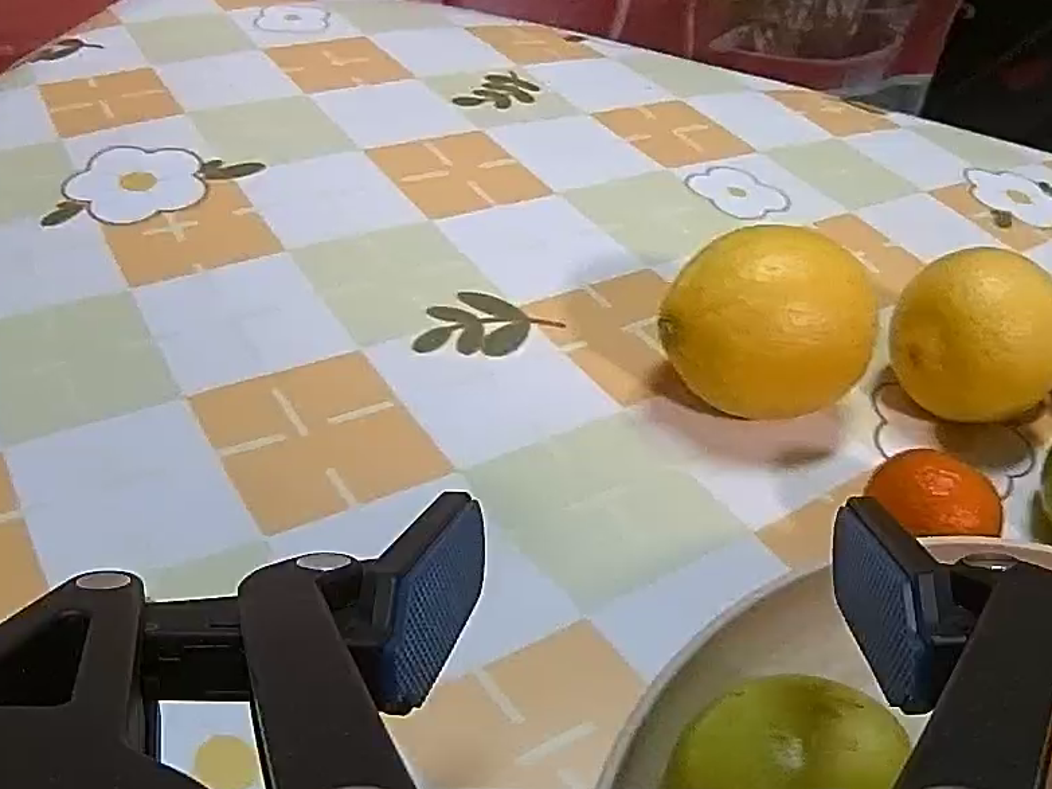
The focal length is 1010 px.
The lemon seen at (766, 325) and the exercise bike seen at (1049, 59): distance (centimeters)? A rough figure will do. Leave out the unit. 126
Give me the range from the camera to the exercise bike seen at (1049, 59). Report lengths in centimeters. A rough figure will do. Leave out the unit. 135
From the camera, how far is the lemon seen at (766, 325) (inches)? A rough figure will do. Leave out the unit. 11
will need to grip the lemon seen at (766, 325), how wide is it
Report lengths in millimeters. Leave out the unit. 62
